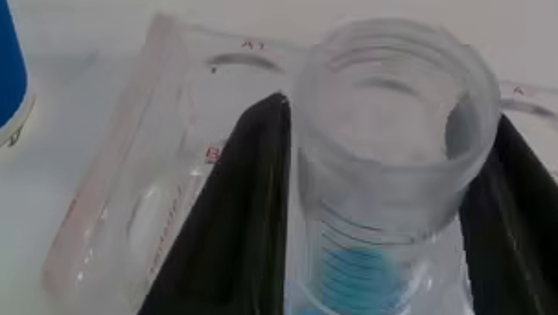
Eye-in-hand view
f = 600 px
Operator: What is the distance between the camera and the surface at x=113, y=41, in centimetres? Return JSON.
Robot: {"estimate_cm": 25}
Operator: What is the distance between the camera and the surface at x=271, y=131, in centimetres? Return JSON.
Robot: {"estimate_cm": 11}
Operator: What is the distance between the camera and the surface at x=302, y=19, in centimetres? Return JSON.
Robot: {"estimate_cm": 26}
